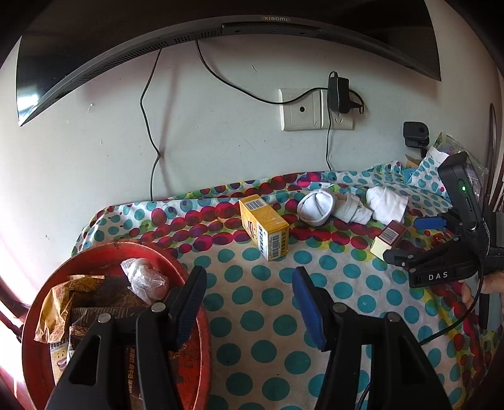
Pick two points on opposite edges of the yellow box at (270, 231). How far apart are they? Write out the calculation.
Actual size ≈ 9.8 cm
Edge pixels: (246, 197), (286, 254)
Apparent size = √((286 − 246)² + (254 − 197)²) = 70 px
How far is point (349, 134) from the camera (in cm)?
37.1
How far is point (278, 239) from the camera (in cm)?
23.0
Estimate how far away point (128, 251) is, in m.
0.247
